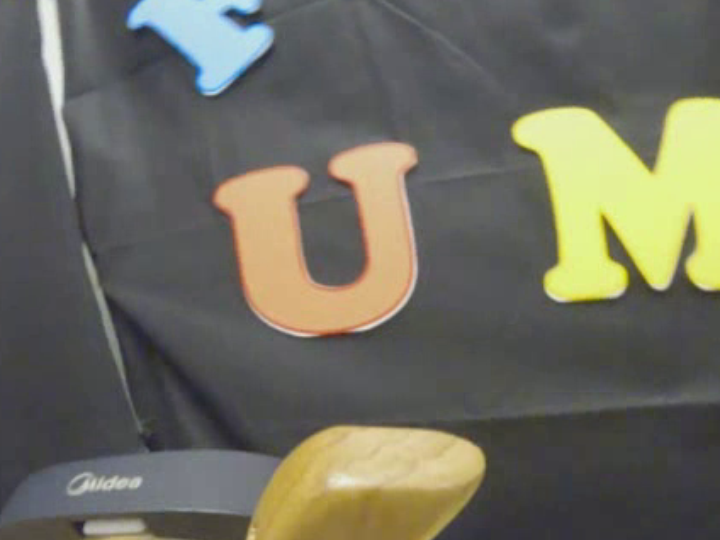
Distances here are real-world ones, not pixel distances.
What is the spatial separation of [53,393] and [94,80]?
0.67m

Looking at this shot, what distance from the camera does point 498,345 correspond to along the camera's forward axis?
740 millimetres

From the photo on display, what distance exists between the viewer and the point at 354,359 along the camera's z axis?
797 millimetres

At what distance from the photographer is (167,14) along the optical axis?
0.82 m

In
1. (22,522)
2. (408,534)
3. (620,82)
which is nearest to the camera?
(408,534)

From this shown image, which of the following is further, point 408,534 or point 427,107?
point 427,107

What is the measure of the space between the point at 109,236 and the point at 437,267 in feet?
1.77

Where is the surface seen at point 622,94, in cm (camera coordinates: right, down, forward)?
(37.5, -30.3, 67.7)

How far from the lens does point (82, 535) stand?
169mm

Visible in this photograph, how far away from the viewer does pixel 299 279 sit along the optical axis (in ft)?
2.66

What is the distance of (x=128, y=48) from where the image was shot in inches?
33.55

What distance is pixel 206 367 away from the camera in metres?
0.83

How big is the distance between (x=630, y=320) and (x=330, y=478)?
0.70 meters

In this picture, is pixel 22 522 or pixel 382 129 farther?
pixel 382 129

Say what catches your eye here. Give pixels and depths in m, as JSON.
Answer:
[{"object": "light wooden spoon", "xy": [342, 532], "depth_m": 0.076}]

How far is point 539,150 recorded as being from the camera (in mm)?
723

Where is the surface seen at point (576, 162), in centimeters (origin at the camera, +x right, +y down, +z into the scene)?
(30.0, -18.2, 70.6)

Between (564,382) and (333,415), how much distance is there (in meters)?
0.35
